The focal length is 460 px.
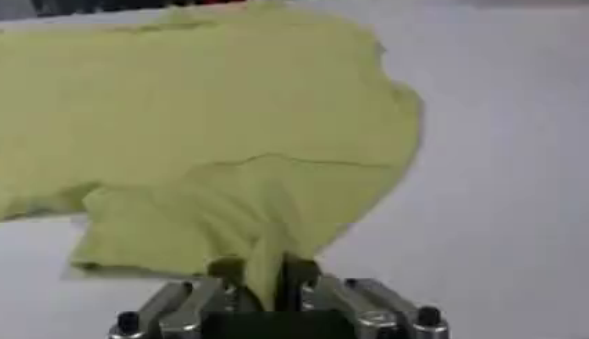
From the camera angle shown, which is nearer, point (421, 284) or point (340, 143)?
point (421, 284)

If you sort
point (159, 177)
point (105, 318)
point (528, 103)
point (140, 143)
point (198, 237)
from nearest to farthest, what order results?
point (105, 318) < point (198, 237) < point (159, 177) < point (140, 143) < point (528, 103)

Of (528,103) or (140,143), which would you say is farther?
(528,103)

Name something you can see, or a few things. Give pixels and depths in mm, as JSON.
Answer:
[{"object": "T-shirt", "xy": [151, 121], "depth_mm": 369}]

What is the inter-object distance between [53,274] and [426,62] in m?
0.39

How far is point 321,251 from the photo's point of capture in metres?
0.25

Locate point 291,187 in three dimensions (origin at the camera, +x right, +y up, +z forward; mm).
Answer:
(-3, -12, 293)

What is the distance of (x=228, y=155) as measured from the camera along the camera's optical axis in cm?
32.4

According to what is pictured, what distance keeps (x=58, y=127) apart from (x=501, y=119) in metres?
0.35

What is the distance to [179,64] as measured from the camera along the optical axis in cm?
46.9

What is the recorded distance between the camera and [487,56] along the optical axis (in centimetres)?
48.1

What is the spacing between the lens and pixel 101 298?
22.2cm

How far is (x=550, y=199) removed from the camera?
28.9 cm

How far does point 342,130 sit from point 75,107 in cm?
23.2

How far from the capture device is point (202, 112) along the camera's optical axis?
0.38 meters

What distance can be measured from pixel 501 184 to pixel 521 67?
0.21m

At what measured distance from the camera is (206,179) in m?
0.29

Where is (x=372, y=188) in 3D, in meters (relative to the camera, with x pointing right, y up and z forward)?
(0.049, -0.012, 0.296)
